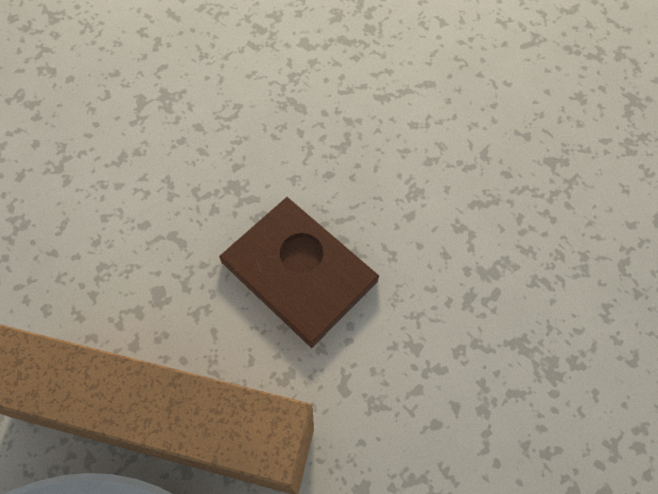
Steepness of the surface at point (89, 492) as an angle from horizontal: 65 degrees
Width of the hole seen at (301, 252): 2.1 centimeters
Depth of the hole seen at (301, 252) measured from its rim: 0.5 centimeters
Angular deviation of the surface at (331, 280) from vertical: 90 degrees
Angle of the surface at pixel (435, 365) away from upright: 90 degrees
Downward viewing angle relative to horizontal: 65 degrees
